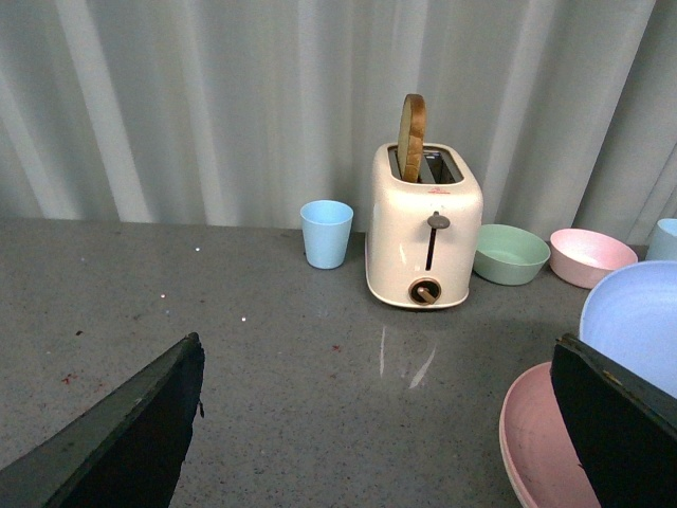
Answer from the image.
Ignoring left and right, is the toaster up or down from the pink round matte plate @ x=532, y=470 in the picture?
Answer:
up
Locate the toaster first; is the pink round matte plate @ x=532, y=470 on its left or right side in the image?
Answer:
right
The toaster is fixed in place; which horizontal direction should the light blue plate @ x=628, y=320 be shifted to reach it?
Answer:
left
